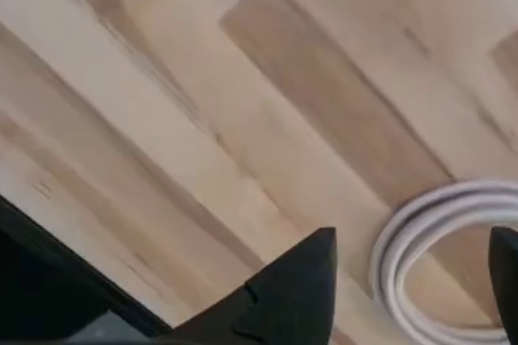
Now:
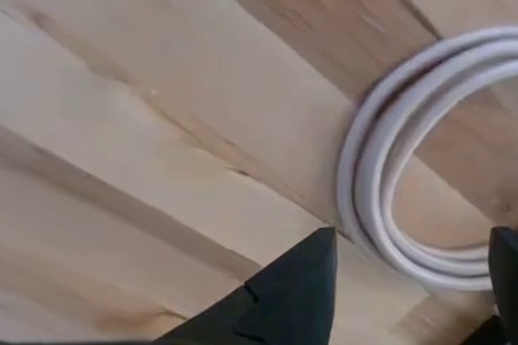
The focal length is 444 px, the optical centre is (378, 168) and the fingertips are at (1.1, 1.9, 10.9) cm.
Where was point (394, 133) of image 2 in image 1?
[414, 234]
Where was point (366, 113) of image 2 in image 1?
[399, 218]
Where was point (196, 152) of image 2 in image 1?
[286, 222]
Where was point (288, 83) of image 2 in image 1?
[349, 191]
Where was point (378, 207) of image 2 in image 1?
[392, 280]
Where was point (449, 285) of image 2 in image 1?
out of view
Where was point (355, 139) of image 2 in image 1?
[389, 232]
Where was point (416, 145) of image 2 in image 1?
[429, 245]
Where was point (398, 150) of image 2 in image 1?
[415, 246]
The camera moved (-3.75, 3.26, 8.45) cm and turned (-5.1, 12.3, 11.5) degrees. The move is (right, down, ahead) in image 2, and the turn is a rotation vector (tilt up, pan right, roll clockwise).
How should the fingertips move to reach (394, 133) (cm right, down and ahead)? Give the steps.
Match in image 1: (414, 234)
Lens distortion: small
With the camera's turn undone = (414, 234) rotated by (5.1, -12.3, -11.5) degrees = (327, 195)
Shift in x = 327 - 394 = -67 px
Pixels from centre = 327 - 378 = -51 px
Depth = (focal length * move right - pixels from centre * move ahead) / shift = (444 * (-3.75) - (-51) * 8.45) / (-67) = (-1665 - (-430.95)) / (-67) = -1234.05 / (-67) = 18.4 cm
Right of the camera = (x - centre x) * depth / focal length = (394 - 378) * 18.4 / 444 = 0.7 cm
Down from the camera = (y - centre y) * depth / focal length = (133 - 168) * 18.4 / 444 = -1.5 cm
Offset = (right, down, depth) - fingertips = (0.7, -1.5, 18.4) - (1.1, 1.9, 10.9) = (-0.4, -3.4, 7.5) cm
Would the fingertips close on that exact spot? no
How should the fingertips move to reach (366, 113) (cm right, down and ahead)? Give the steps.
Match in image 1: (399, 218)
Lens distortion: small
With the camera's turn undone = (399, 218) rotated by (5.1, -12.3, -11.5) degrees = (309, 183)
Shift in y = 183 - 113 = 70 px
Pixels from centre = 183 - 168 = 15 px
Depth = (focal length * move down - pixels from centre * move ahead) / shift = (444 * 3.26 - 15 * 8.45) / 70 = (1447.44 - 126.75) / 70 = 1320.69 / 70 = 18.9 cm
Right of the camera = (x - centre x) * depth / focal length = (366 - 378) * 18.9 / 444 = -0.5 cm
Down from the camera = (y - centre y) * depth / focal length = (113 - 168) * 18.9 / 444 = -2.3 cm
Offset = (right, down, depth) - fingertips = (-0.5, -2.3, 18.9) - (1.1, 1.9, 10.9) = (-1.6, -4.2, 8.0) cm
Would the fingertips close on that exact spot? no
